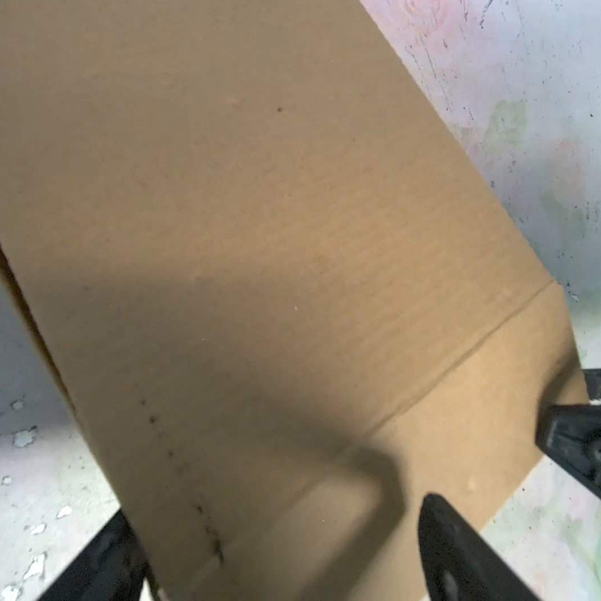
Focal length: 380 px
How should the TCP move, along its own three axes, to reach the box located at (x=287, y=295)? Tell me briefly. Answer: 0.1 in to the right, 1.6 in up and 1.2 in forward.
